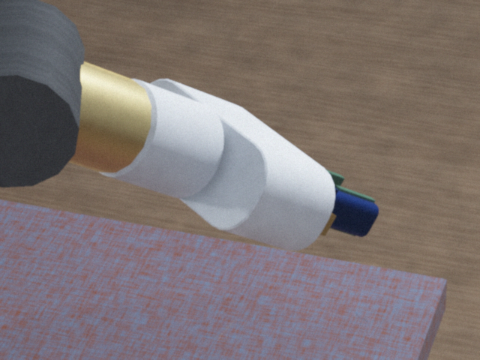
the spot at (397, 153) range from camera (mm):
2373
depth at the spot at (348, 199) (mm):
1044
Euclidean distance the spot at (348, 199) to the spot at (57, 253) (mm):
271
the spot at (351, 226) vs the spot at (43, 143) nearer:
spot at (43, 143)
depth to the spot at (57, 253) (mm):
1239
